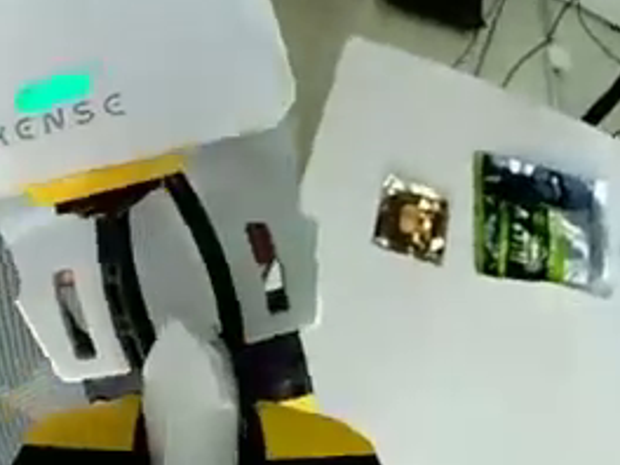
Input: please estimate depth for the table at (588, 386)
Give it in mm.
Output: about 369 mm
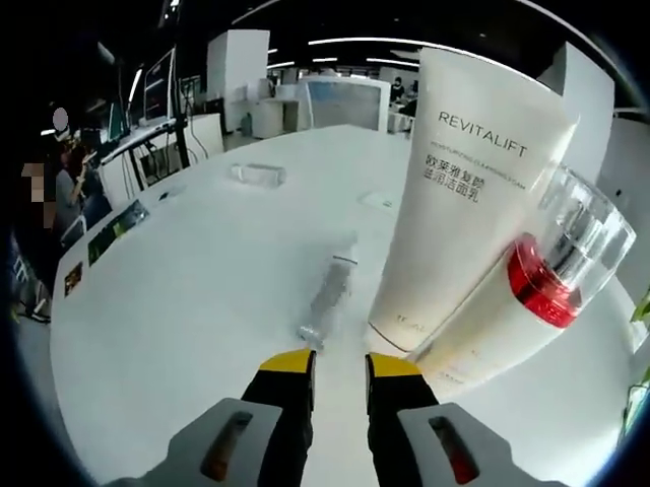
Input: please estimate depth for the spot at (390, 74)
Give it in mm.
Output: about 3770 mm
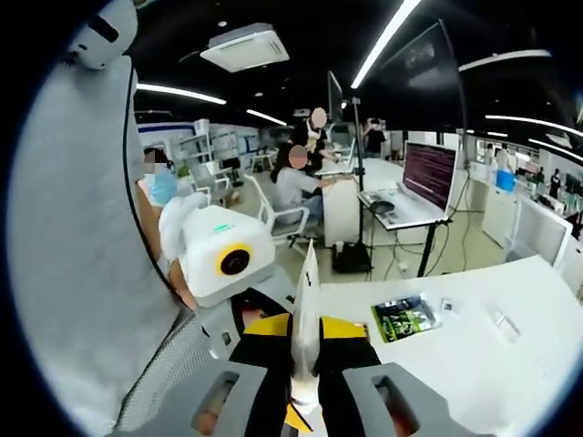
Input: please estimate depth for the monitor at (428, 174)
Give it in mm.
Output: about 604 mm
